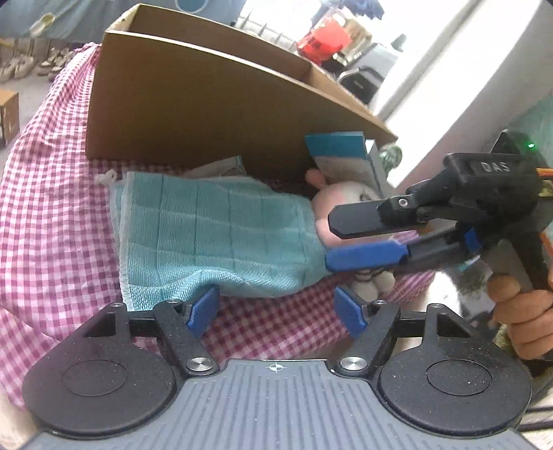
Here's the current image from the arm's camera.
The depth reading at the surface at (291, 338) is 0.180 m.
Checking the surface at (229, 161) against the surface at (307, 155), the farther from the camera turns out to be the surface at (307, 155).
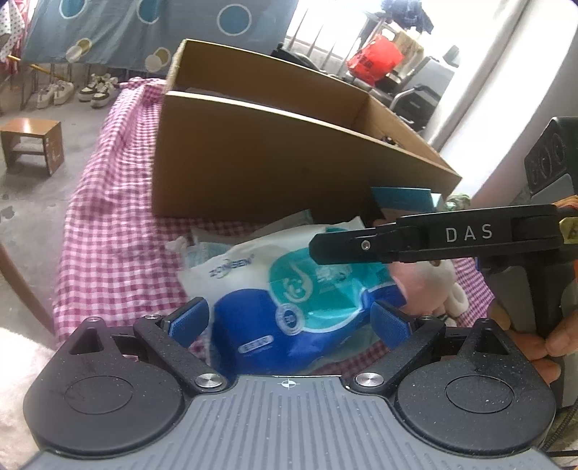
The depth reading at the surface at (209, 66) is 0.358 m.
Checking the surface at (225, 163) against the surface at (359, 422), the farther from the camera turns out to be the surface at (225, 163).
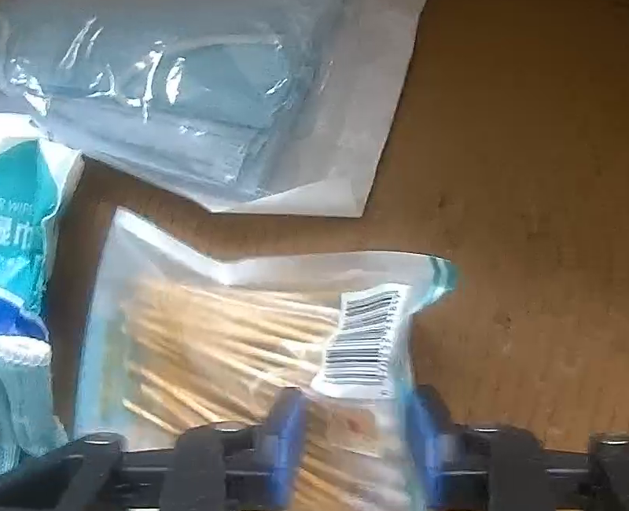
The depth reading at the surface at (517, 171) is 0.181 m.
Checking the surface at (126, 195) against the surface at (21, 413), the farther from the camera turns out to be the surface at (126, 195).
